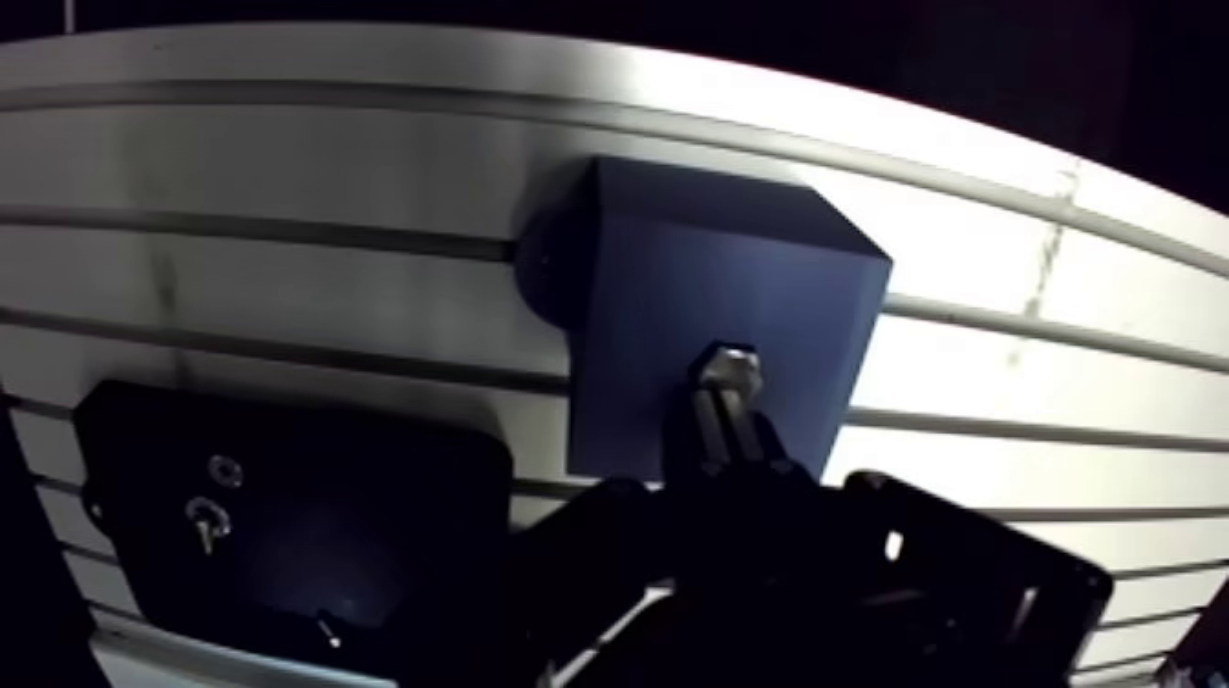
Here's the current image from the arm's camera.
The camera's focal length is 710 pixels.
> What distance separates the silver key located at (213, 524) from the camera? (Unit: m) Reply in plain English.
The silver key located at (213, 524) appears at a camera distance of 0.286 meters.
